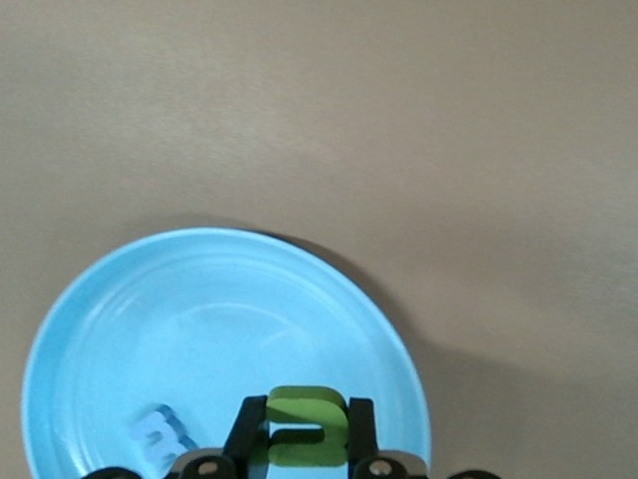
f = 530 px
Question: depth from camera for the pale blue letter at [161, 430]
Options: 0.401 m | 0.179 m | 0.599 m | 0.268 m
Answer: 0.268 m

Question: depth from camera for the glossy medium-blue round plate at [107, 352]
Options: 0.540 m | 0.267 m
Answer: 0.267 m

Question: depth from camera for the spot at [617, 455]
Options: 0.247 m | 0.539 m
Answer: 0.247 m

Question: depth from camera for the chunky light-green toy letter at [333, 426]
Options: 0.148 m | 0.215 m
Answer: 0.148 m

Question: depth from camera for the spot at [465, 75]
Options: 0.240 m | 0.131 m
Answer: 0.240 m

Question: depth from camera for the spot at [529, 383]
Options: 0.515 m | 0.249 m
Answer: 0.249 m

